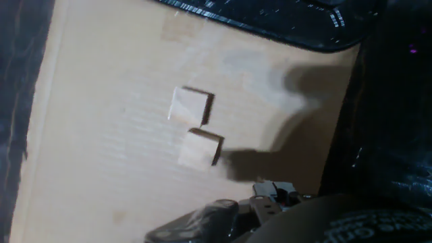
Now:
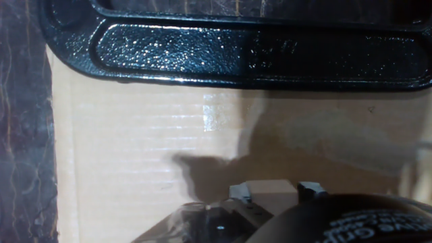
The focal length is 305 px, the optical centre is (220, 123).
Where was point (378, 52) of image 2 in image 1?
[294, 15]
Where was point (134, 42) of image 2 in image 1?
out of view
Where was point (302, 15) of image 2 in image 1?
out of view
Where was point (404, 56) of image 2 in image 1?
[315, 21]
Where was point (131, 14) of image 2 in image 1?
out of view
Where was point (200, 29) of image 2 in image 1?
out of view
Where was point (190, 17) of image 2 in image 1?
out of view
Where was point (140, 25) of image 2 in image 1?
out of view
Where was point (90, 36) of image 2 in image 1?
out of view
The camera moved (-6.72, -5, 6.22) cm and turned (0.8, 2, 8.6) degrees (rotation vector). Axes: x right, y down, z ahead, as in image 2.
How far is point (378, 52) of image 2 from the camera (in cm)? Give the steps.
In image 1: (294, 15)
Lens distortion: small
Corrected for the turn = (294, 15) rotated by (-0.8, -2, -8.6) degrees = (266, 12)
Disparity in x = 266 - 378 = -112 px
Pixels from centre = 266 - 220 = 46 px
Depth = (focal length · move right - pixels from centre · move ahead) / disparity = (305 · (-6.72) - 46 · 6.22) / (-112) = (-2049.6 - 286.12) / (-112) = -2335.72 / (-112) = 20.9 cm
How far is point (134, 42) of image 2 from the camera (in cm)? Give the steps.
In image 1: out of view, so can't triangulate
Depth ≈ 20.3 cm
